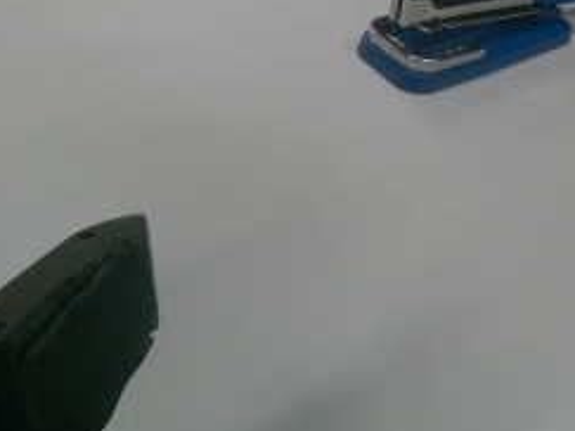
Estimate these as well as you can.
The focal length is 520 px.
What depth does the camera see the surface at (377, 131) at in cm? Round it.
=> 23 cm
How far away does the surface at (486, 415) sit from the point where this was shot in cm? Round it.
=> 14 cm
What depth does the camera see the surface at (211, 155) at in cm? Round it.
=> 22 cm
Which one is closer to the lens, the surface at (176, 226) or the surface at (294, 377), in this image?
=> the surface at (294, 377)
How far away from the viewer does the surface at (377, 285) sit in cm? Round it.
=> 18 cm
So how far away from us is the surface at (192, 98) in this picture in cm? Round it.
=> 25 cm
